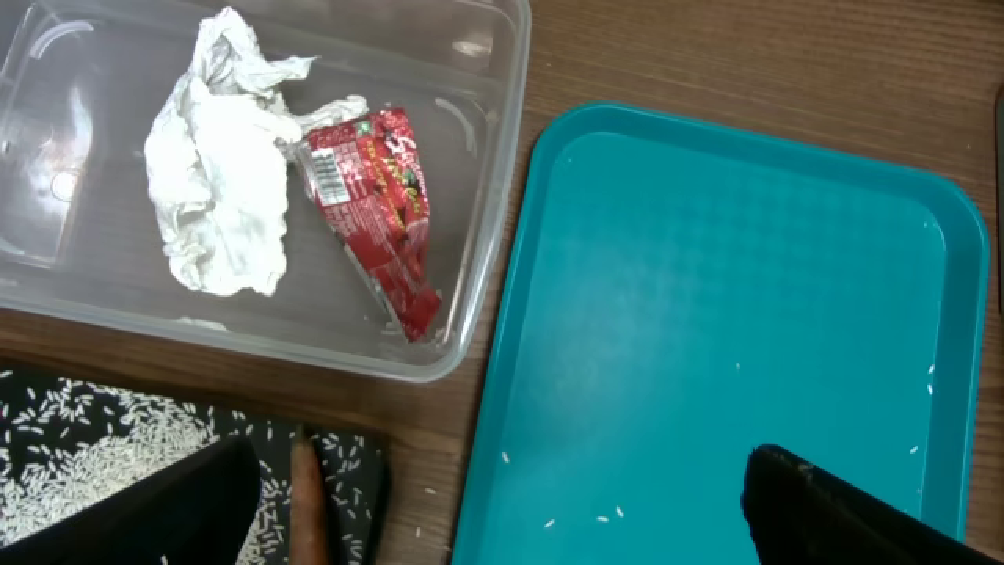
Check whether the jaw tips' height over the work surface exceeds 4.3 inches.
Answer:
Yes.
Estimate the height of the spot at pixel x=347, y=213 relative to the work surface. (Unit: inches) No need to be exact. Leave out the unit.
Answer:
1
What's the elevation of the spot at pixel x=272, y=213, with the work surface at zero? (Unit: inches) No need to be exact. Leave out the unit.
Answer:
1
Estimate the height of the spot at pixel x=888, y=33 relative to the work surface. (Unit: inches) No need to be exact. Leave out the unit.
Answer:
0
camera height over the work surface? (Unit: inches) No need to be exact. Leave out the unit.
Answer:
12
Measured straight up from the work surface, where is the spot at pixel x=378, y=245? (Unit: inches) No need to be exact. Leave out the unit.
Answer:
1
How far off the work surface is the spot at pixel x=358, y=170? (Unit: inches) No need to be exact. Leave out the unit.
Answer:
1
